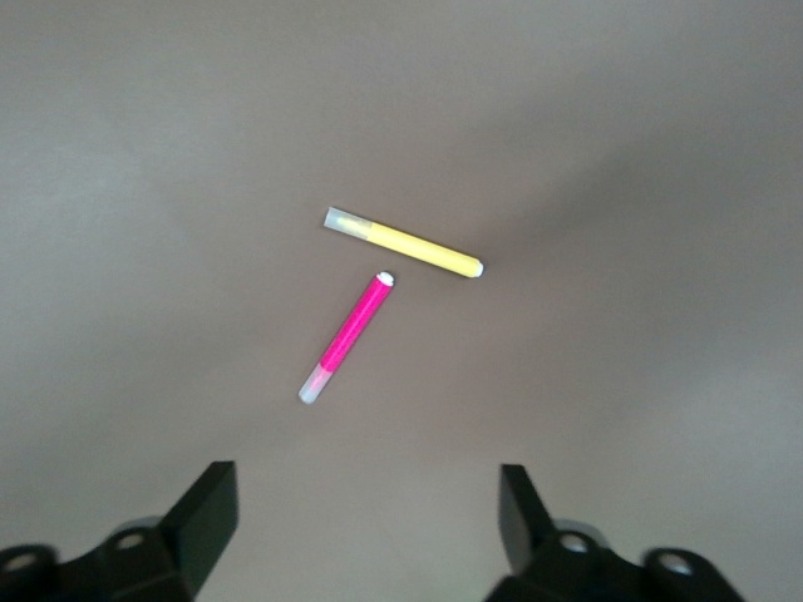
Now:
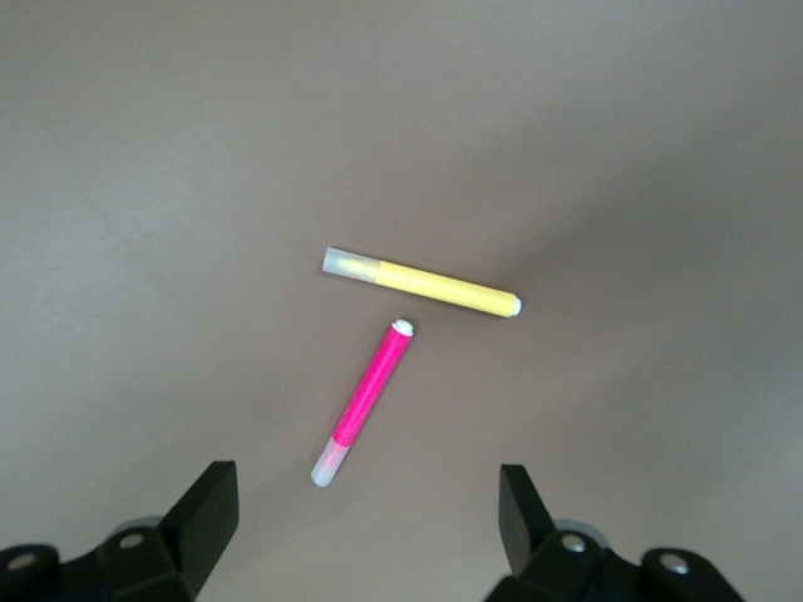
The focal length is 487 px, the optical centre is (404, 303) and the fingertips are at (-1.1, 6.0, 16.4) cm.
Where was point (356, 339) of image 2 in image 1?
[346, 284]
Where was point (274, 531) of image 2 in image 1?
[263, 438]
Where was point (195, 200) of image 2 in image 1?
[219, 155]
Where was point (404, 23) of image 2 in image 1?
[410, 23]
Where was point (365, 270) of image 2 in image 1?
[359, 228]
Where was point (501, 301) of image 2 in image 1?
[467, 264]
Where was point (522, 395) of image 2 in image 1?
[478, 343]
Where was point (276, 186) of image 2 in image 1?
[290, 151]
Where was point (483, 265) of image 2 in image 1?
[457, 233]
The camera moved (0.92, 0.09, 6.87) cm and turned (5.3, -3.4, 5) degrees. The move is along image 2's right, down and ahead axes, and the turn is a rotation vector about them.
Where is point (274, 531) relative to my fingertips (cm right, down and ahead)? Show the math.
In image 1: (263, 438)
Lens distortion: small
Corrected for the turn = (263, 438) rotated by (-5.3, 3.4, -5) degrees = (304, 496)
Disparity in y = 496 - 531 = -35 px
Pixels from centre = 496 - 303 = 193 px
Depth = (focal length * move down - pixels from centre * move ahead) / disparity = (487 * 0.09 - 193 * 6.87) / (-35) = (43.83 - 1325.91) / (-35) = -1282.08 / (-35) = 36.6 cm
Right of the camera ~ -9.9 cm
Down from the camera ~ 17.4 cm
From the fingertips = (right, down, depth) - fingertips = (-9.9, 17.4, 36.6) - (-1.1, 6.0, 16.4) = (-8.8, 11.4, 20.2) cm
Is that point where the fingertips would close? no
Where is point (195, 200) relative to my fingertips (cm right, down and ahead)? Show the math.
In image 1: (219, 155)
Lens distortion: small
Corrected for the turn = (219, 155) rotated by (-5.3, 3.4, -5) degrees = (245, 220)
Disparity in x = 245 - 195 = 50 px
Pixels from centre = 245 - 404 = -159 px
Depth = (focal length * move right - pixels from centre * move ahead) / disparity = (487 * 0.92 - (-159) * 6.87) / 50 = (448.04 - (-1092.33)) / 50 = 1540.37 / 50 = 30.8 cm
Right of the camera = (x - centre x) * depth / focal length = (195 - 404) * 30.8 / 487 = -13.2 cm
Down from the camera = (y - centre y) * depth / focal length = (200 - 303) * 30.8 / 487 = -6.5 cm
From the fingertips = (right, down, depth) - fingertips = (-13.2, -6.5, 30.8) - (-1.1, 6.0, 16.4) = (-12.1, -12.5, 14.4) cm
Is that point where the fingertips would close? no
